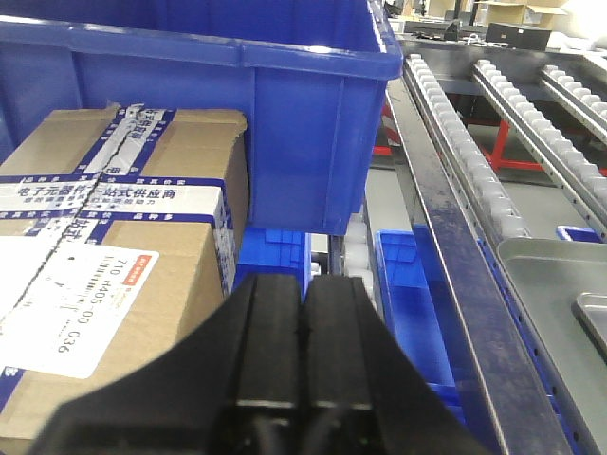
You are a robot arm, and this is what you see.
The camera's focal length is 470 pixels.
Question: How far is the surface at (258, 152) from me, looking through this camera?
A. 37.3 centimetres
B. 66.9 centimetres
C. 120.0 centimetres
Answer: A

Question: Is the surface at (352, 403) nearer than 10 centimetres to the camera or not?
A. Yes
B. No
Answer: A

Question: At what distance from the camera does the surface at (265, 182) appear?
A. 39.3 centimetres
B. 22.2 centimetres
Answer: A

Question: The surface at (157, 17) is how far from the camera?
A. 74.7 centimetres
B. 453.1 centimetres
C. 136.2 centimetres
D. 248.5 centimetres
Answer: A

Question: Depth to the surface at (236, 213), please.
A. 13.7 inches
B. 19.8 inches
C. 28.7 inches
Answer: A

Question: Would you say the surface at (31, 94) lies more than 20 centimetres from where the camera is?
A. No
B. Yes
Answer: B

